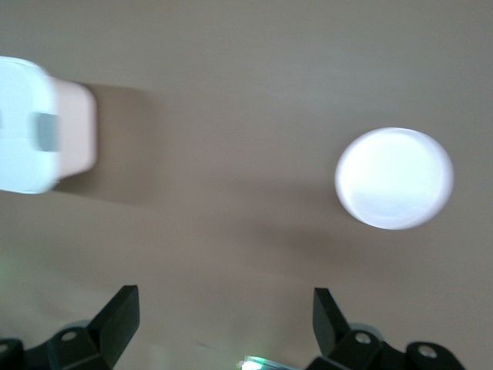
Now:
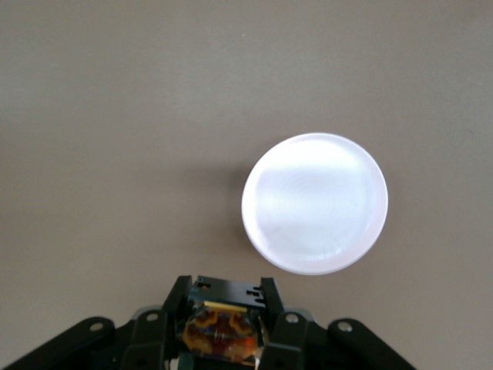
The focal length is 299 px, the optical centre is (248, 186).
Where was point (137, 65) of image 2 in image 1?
[280, 73]
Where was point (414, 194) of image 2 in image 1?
[471, 180]
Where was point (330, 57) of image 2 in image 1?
[417, 75]
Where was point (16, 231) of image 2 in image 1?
[183, 175]
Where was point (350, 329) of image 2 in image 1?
on the gripper
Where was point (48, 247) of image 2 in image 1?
[201, 188]
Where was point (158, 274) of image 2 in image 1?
[271, 216]
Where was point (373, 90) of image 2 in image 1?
[447, 100]
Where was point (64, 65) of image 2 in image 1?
[233, 69]
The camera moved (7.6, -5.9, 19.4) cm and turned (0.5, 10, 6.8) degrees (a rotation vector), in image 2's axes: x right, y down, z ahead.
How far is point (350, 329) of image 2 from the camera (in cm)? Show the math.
Match in image 1: it moves with the camera, so can't triangulate
Depth ~ 10.7 cm
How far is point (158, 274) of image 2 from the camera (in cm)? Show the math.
Match in image 1: (271, 216)
Lens distortion: small
Without the rotation = (271, 216) rotated by (-0.5, -10, -6.8) degrees = (222, 219)
Disparity in x = 222 - 158 = 64 px
Pixels from centre = 222 - 248 = -26 px
Depth = (focal length * move right - pixels from centre * move ahead) / disparity = (299 * 7.6 - (-26) * 19.4) / 64 = (2272.4 - (-504.4)) / 64 = 2776.8 / 64 = 43.4 cm
